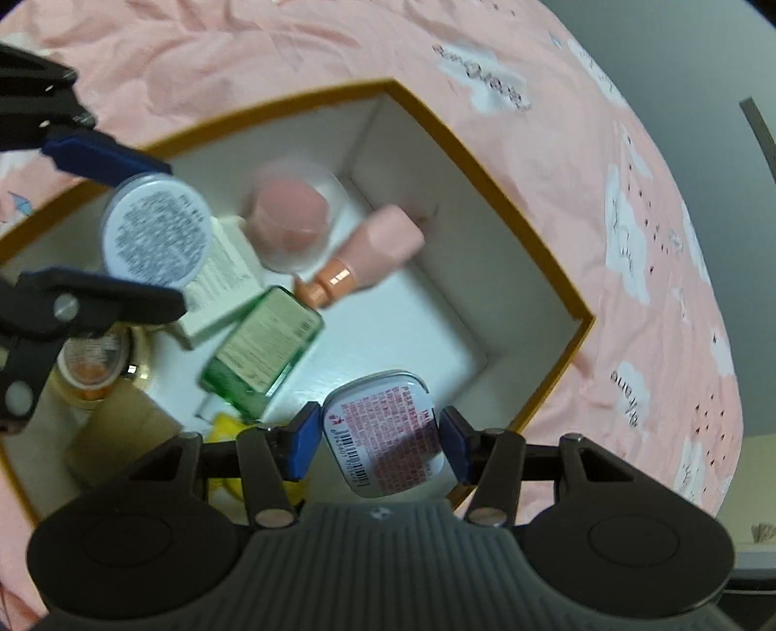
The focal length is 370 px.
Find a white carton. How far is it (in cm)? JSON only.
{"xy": [223, 281], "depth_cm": 21.0}
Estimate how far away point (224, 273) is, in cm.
21.1
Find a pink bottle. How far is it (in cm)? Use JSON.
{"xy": [369, 255], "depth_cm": 24.7}
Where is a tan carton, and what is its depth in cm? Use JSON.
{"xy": [121, 437], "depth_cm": 13.4}
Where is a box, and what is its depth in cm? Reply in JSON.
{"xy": [485, 235], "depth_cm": 23.4}
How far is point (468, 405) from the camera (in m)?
0.257
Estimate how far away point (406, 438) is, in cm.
13.1
